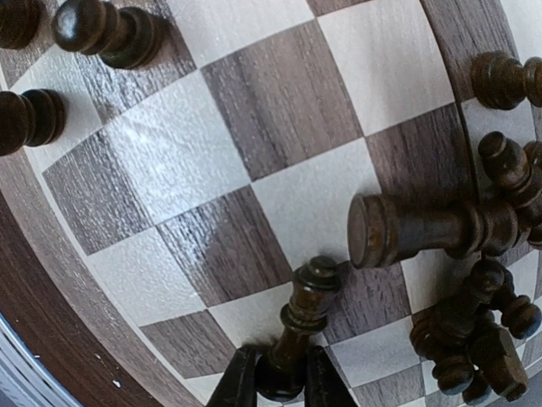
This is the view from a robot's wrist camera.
[request] Say how far the point at 448,220 is from the point at 316,190. [cm]
[reply] Roughly 3.4 cm.
[request] Find the distance between the point at 269,59 and the camera. [cm]
[reply] Depth: 6.2 cm.
[request] Depth-wise, which is further back, the point at 275,194 or the point at 79,342?
[reply] The point at 79,342 is further.
